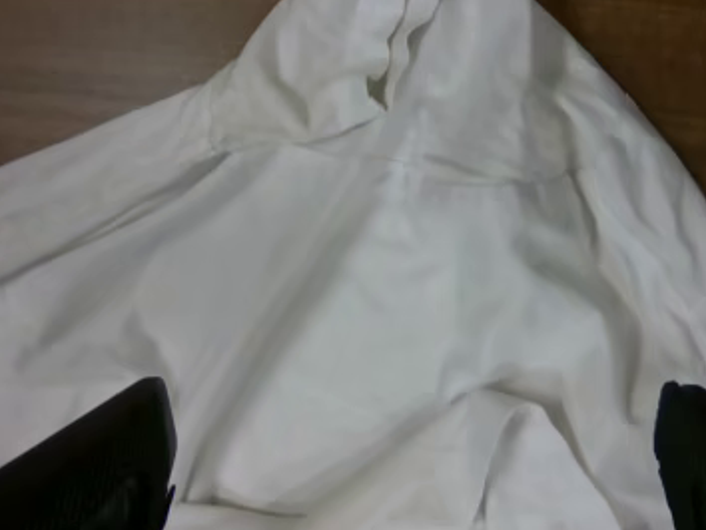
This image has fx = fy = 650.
Could you estimate how far the white cloth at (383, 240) is from the fingertips of the gripper?

18.6 cm

